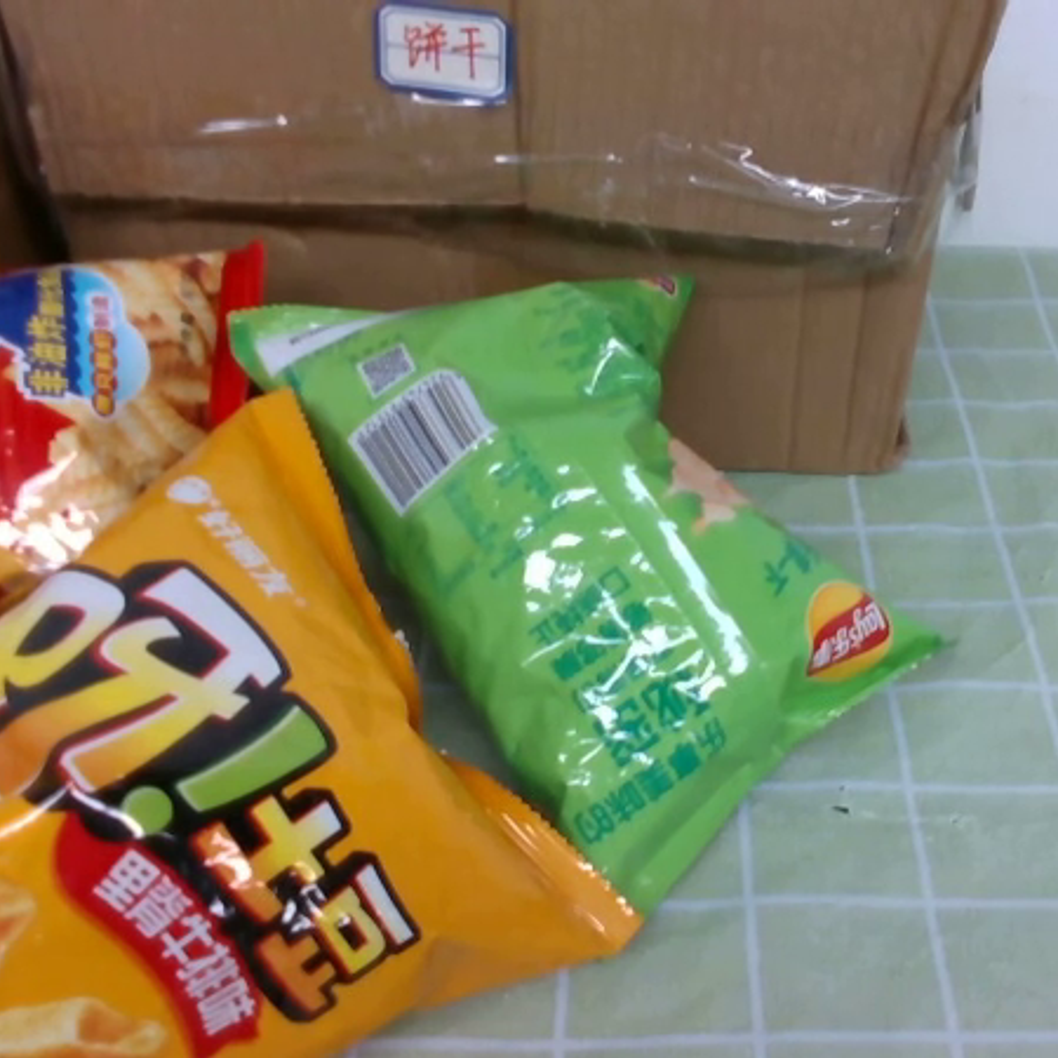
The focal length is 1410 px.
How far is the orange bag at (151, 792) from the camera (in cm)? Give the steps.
Physical size ≈ 12.1 cm
Endpoints: (22, 601), (329, 1055)
Apparent size = √((329 − 22)² + (1055 − 601)²) = 548 px
Distance = focal length × physical size ÷ apparent size = 1410 × 12.1 ÷ 548 = 31.1 cm
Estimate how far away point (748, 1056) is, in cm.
34.1
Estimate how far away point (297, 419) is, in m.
0.37
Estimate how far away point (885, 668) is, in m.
0.40
